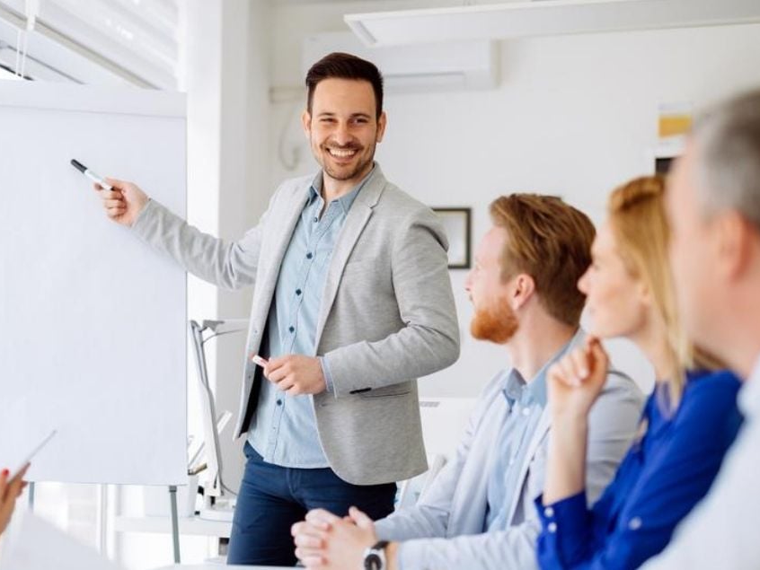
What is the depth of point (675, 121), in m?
4.977
